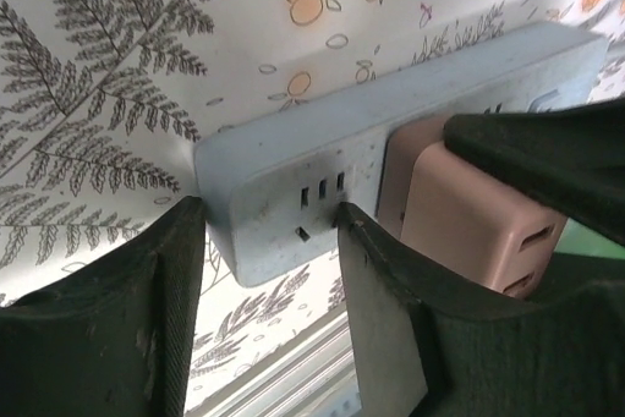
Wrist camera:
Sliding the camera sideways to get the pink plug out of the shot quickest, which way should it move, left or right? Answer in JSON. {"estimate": "left"}
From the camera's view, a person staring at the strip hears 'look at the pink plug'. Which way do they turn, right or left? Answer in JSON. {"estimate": "right"}
